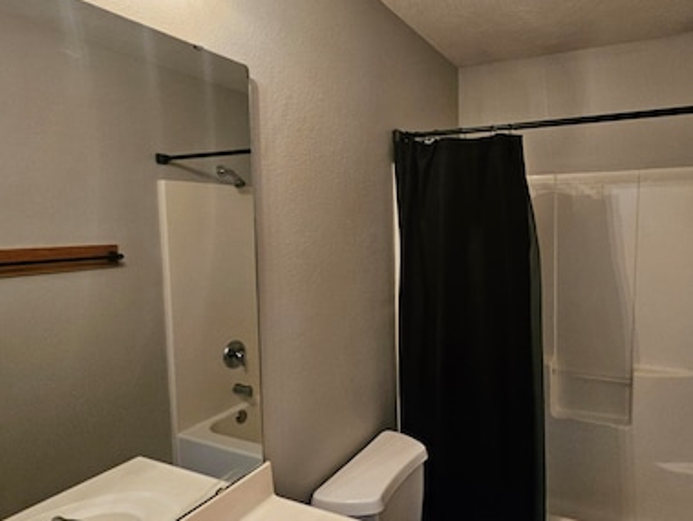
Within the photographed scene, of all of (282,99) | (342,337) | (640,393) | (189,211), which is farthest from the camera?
(640,393)

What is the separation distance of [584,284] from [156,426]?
184 cm

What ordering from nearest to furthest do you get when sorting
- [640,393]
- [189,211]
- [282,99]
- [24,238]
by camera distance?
[24,238] < [189,211] < [282,99] < [640,393]

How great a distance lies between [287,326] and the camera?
1301 mm

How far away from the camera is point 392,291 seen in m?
1.76

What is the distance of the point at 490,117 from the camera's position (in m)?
2.22

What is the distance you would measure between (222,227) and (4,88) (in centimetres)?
45

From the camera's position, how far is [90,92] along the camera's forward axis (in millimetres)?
898

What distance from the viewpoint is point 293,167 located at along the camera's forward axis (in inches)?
51.0

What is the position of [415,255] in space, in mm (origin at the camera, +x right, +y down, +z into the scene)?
(297, -22, 1704)

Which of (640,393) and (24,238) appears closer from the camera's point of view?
(24,238)

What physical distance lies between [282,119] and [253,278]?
0.44 meters

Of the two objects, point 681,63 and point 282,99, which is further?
point 681,63

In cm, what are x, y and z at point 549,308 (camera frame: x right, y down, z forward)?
(105, 24, 204)

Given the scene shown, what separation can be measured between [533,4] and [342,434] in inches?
68.4

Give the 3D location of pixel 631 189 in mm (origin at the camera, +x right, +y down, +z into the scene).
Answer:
(1365, -341, 1823)

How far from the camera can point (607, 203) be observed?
1.88 m

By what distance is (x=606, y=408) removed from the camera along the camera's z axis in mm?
1911

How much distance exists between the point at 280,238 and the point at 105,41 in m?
0.56

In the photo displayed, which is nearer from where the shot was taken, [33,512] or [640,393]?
[33,512]

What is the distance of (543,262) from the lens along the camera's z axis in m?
2.05

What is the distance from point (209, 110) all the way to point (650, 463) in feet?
7.53

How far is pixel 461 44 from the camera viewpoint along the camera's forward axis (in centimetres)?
197
